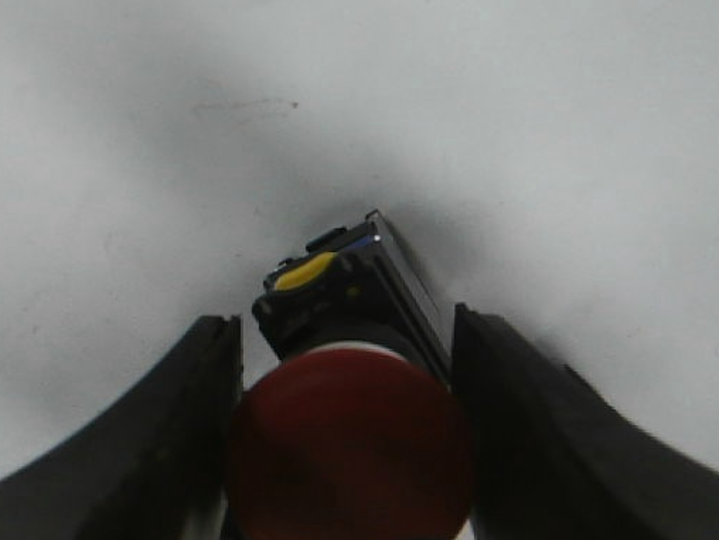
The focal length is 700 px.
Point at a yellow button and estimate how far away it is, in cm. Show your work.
Position in the image: (307, 271)
Endpoints: (274, 290), (334, 257)
Size in the image = √((334 - 274)² + (290 - 257)²) = 68 px
Actual size ≈ 1.4 cm
Depth = focal length · actual size / size in the image = 700 · 1.4 / 68 = 14.4 cm
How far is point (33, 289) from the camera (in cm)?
16.8
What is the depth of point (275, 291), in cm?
13.8
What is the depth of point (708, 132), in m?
0.183
